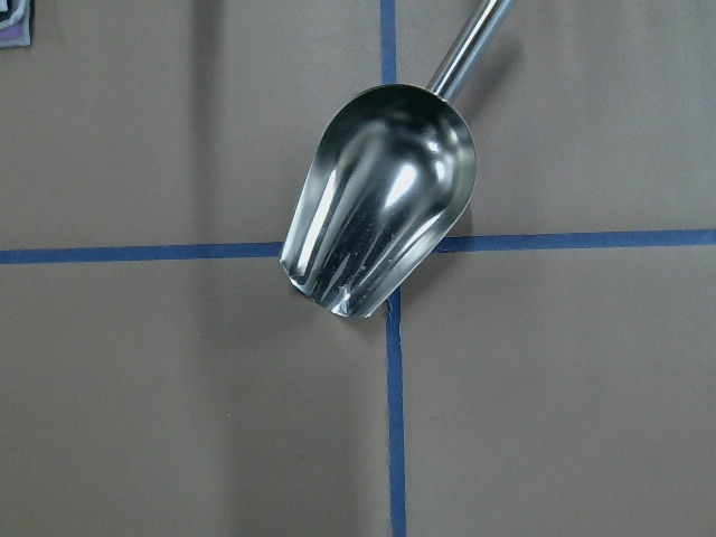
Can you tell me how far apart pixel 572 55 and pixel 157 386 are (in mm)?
357

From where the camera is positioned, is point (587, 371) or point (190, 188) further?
point (190, 188)

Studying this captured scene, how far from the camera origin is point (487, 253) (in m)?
0.34

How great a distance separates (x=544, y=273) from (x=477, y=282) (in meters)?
0.04

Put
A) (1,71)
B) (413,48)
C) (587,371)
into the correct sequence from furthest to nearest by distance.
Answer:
(1,71)
(413,48)
(587,371)

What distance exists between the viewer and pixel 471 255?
34.0cm

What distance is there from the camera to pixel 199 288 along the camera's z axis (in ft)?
1.17

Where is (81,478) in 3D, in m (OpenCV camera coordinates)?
(-0.191, 0.145, 0.354)

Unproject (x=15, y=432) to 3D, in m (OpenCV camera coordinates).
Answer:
(-0.241, 0.116, 0.360)

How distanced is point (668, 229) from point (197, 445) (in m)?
0.34

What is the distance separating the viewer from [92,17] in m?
0.37

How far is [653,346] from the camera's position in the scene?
0.33m

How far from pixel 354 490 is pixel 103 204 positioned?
26.1 centimetres

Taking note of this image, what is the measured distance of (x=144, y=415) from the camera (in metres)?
0.35

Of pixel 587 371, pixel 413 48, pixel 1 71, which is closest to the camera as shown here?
pixel 587 371

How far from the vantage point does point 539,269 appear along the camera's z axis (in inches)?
13.22

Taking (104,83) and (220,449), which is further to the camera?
(104,83)

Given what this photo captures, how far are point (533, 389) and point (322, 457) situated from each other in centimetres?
14.4

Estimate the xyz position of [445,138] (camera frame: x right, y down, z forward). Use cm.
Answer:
(5.2, -7.7, 31.0)

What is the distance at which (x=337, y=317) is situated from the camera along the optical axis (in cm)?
34.6

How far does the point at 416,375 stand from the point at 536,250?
0.11 meters

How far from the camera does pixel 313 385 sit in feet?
1.13
